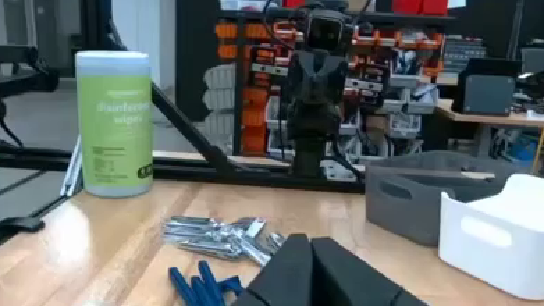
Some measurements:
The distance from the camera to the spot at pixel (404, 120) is 226.8 cm.
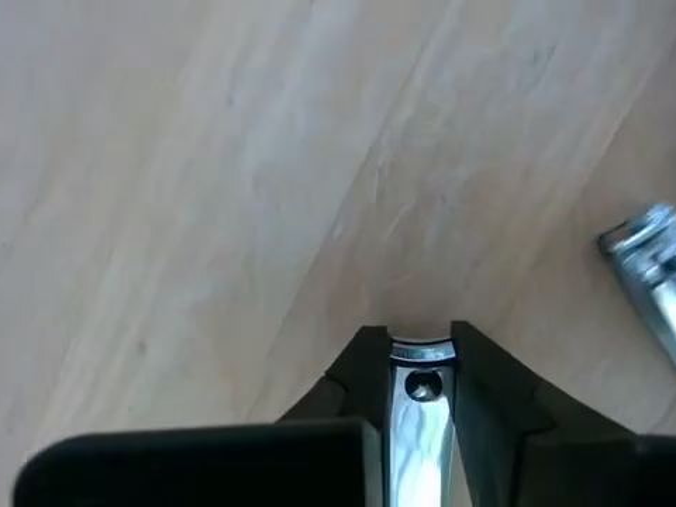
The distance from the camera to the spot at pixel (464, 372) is 8.0 cm.
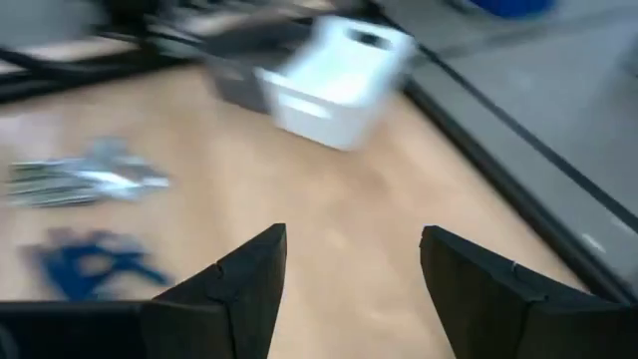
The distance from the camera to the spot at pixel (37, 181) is 39.5 cm.
